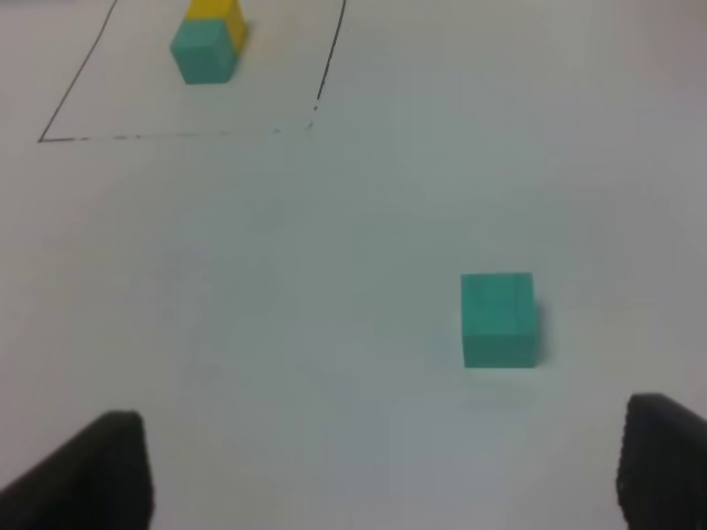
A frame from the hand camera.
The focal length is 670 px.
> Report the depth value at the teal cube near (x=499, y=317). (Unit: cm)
About 36.6 centimetres
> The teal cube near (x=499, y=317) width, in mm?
About 40 millimetres
